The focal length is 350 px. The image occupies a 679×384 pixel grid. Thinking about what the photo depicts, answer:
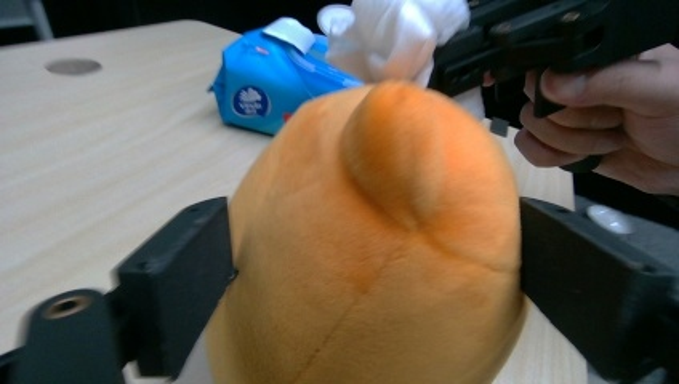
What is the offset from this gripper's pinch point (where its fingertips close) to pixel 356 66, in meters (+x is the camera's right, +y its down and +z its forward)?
(-0.003, -0.057, 0.023)

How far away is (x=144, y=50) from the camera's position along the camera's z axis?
17.44 inches

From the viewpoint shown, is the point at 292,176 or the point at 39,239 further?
the point at 39,239

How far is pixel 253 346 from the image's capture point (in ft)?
0.297

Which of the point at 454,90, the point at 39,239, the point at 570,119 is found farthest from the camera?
the point at 39,239

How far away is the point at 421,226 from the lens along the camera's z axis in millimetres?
78

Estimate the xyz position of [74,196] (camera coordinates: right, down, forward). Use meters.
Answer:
(-0.176, 0.002, 0.229)

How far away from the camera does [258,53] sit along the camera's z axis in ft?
0.979

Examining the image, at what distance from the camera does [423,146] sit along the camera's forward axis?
3.01 inches

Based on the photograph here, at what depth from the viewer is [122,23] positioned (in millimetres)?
1397

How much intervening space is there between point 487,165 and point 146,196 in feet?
0.755

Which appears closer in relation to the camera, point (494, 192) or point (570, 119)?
point (494, 192)

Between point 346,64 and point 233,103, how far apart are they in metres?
0.195

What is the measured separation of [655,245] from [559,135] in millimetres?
1650

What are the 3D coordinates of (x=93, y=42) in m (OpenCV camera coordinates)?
(-0.313, -0.191, 0.438)

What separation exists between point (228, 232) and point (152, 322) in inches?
1.24

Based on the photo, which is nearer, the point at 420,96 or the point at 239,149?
the point at 420,96

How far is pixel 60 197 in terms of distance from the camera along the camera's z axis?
22.6cm

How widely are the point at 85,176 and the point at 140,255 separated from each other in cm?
23.2

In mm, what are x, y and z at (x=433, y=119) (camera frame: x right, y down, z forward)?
(21, -17, 79)

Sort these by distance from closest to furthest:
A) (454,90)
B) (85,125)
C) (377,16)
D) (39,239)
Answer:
(377,16) < (454,90) < (39,239) < (85,125)

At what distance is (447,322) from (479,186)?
0.032 meters

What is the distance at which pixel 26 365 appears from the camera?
4.6 centimetres

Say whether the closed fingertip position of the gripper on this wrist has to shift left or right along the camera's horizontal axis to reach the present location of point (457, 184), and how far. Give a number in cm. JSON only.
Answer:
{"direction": "right", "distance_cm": 1.7}

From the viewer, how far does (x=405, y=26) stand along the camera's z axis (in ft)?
0.383

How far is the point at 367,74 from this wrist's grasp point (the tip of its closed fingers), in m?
0.058

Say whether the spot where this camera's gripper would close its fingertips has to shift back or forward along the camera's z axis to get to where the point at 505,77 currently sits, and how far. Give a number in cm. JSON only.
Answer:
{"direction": "forward", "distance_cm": 3.5}
